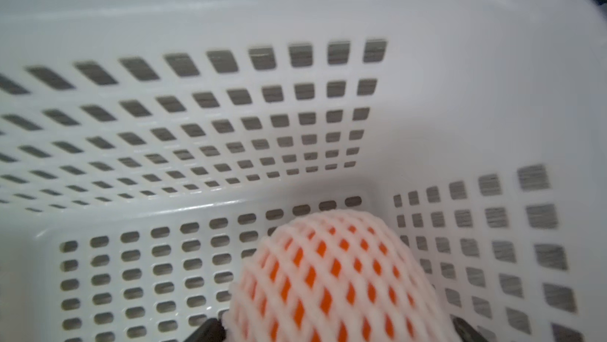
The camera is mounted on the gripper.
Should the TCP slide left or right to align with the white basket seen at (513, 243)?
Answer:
right
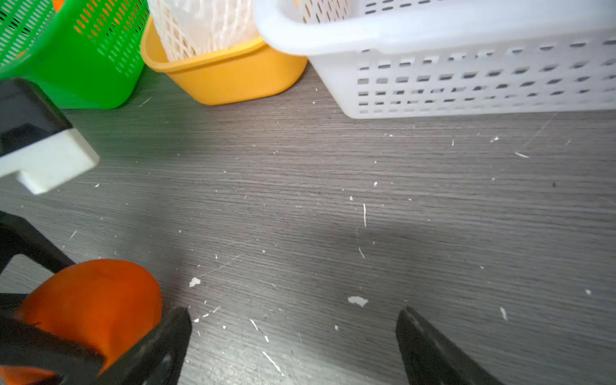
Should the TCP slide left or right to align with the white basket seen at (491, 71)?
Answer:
right
